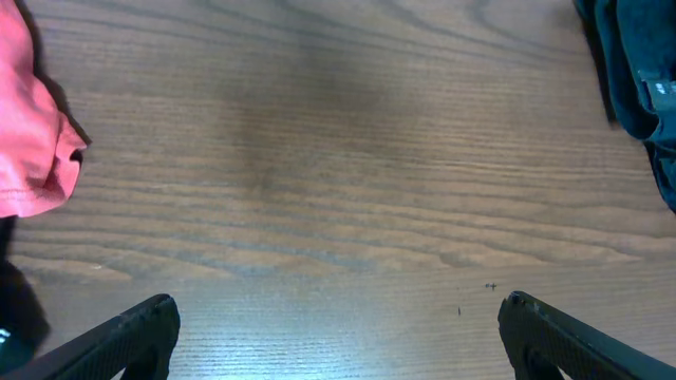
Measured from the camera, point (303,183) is 28 centimetres away.
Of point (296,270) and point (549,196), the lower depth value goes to point (296,270).
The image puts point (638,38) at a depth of 31 centimetres.
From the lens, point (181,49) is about 28 centimetres away.
